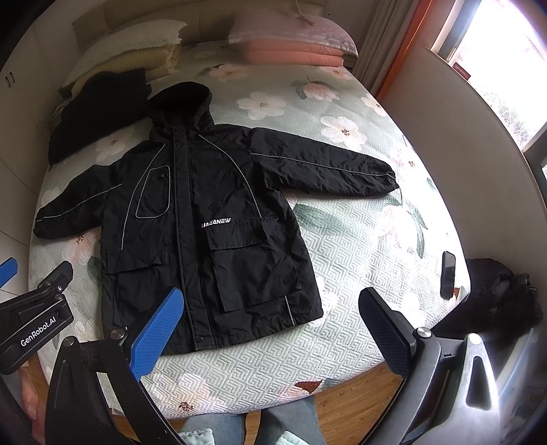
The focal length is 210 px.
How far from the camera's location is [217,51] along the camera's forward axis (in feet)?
3.072

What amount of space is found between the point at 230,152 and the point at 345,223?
399mm

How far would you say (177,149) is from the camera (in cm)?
58.6

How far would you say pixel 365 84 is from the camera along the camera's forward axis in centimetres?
132.4

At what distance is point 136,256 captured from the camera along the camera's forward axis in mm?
462

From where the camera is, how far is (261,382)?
1.353 feet

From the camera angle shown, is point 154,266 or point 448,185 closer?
point 154,266

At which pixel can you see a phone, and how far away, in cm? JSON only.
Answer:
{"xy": [448, 274], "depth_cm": 55.4}

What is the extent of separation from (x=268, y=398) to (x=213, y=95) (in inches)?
42.04

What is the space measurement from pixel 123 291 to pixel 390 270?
74.5 centimetres

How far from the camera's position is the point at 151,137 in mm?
589

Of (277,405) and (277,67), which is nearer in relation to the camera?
(277,405)

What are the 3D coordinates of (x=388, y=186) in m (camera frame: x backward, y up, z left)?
(-0.613, 0.140, -0.371)

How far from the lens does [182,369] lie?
15.43 inches

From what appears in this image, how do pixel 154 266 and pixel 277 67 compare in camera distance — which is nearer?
pixel 154 266

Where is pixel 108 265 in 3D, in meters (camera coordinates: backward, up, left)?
(-0.435, -0.100, 0.454)

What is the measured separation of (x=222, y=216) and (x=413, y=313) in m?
0.628

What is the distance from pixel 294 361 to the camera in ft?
1.446

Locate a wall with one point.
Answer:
(462, 144)
